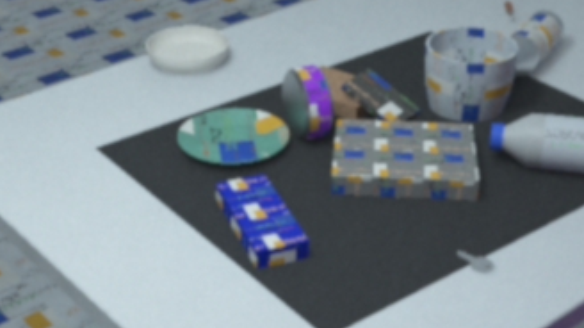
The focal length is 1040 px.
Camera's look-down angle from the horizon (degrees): 31
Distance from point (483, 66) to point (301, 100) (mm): 221
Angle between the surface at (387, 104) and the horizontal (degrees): 22
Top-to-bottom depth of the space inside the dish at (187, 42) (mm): 21
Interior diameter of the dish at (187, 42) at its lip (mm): 109
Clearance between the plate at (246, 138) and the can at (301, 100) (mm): 8
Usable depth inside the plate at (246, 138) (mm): 11
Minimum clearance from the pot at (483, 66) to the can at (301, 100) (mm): 143
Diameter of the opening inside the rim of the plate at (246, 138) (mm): 127
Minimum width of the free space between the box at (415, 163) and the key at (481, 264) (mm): 98
